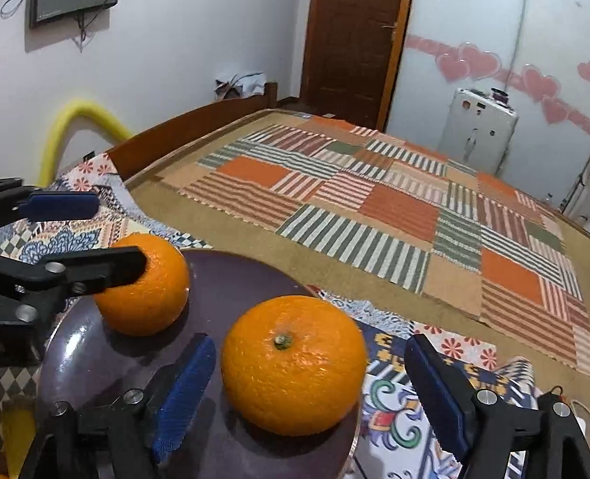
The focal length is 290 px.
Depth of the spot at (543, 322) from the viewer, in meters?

0.409

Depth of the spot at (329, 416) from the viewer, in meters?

0.099

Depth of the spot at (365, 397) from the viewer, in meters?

0.148

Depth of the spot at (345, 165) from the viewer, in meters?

0.804

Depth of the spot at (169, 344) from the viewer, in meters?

0.158

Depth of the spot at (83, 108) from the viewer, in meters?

0.880

